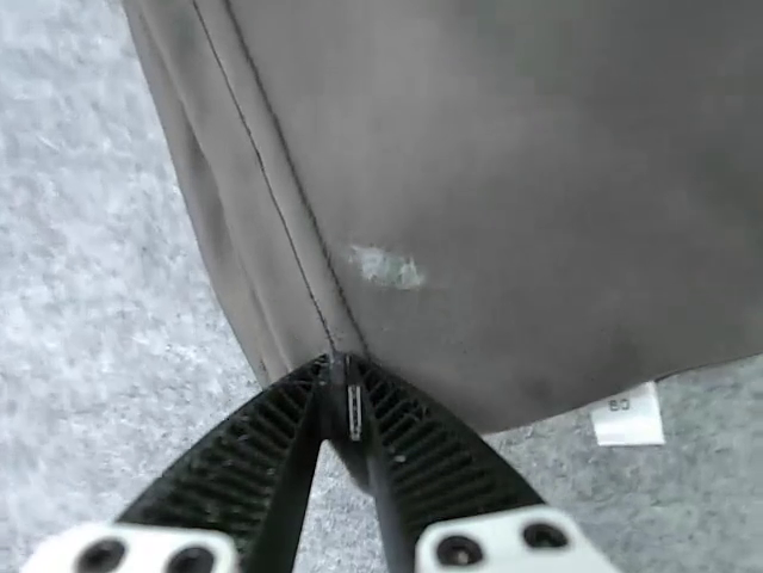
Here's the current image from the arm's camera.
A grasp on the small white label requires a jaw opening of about 18 millimeters.
